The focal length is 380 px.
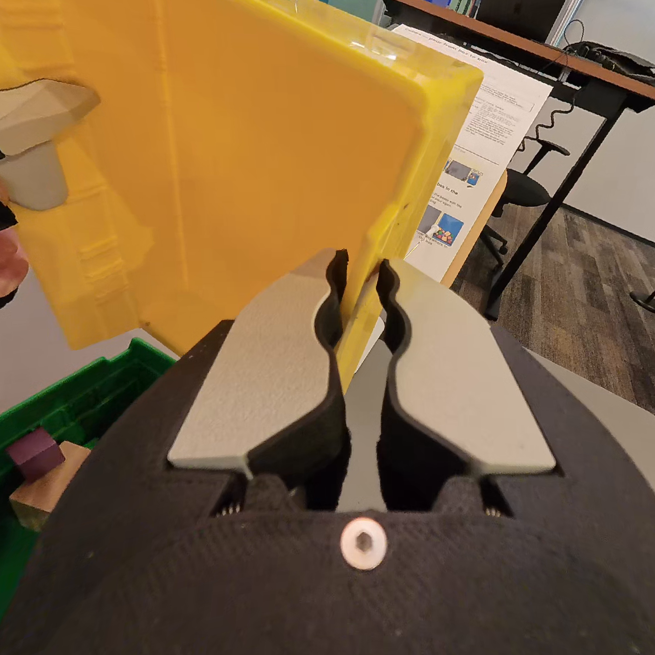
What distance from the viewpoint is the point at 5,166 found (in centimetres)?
19.1

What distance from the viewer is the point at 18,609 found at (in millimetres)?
55

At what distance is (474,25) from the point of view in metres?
1.220

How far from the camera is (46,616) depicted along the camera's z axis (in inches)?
2.12

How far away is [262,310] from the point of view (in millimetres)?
99

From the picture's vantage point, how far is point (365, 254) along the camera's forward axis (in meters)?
0.111

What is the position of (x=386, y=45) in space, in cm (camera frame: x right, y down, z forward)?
(1.9, -9.1, 10.9)

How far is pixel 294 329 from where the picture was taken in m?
0.093

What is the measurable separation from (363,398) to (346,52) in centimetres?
47.2

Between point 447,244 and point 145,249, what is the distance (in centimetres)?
34.0

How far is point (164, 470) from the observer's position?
6.7cm

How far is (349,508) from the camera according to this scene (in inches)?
16.83

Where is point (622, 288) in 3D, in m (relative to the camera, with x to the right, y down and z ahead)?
(2.374, -0.318, 2.767)

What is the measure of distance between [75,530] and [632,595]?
0.076m

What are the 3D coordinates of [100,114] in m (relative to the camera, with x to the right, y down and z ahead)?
(-0.121, -0.116, 0.204)

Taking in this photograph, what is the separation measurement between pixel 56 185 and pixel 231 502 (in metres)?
0.224

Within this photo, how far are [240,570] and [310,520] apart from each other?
0.010m
